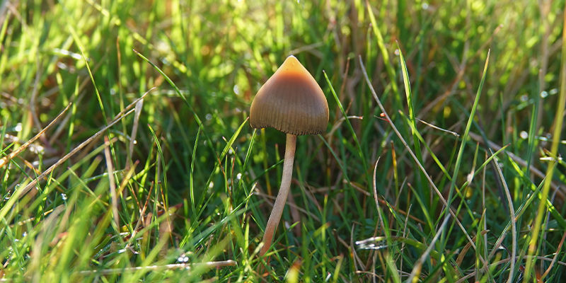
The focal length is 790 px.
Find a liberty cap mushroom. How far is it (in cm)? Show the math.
Position in the image: (288, 117)
Opposite edges: (262, 255), (296, 59)
Size in pixels = √((296 - 262)² + (255 - 59)²) = 199 px
Physical size ≈ 3.6 cm
Depth = focal length × physical size / size in pixels = 790 × 3.6 / 199 = 14.3 cm
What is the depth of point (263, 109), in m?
0.14
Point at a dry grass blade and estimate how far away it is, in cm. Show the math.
Position in the image: (417, 159)
Opposite edges: (359, 57), (486, 265)
Size in pixels = √((486 - 359)² + (265 - 57)²) = 244 px
Physical size ≈ 4.9 cm
Depth = focal length × physical size / size in pixels = 790 × 4.9 / 244 = 15.9 cm
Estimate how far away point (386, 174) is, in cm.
17.9
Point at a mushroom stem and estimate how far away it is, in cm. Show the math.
Position in the image: (281, 193)
Opposite edges: (264, 254), (295, 135)
Size in pixels = √((295 - 264)² + (254 - 135)²) = 123 px
Physical size ≈ 2.3 cm
Depth = focal length × physical size / size in pixels = 790 × 2.3 / 123 = 14.8 cm
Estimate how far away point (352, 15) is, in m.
0.21
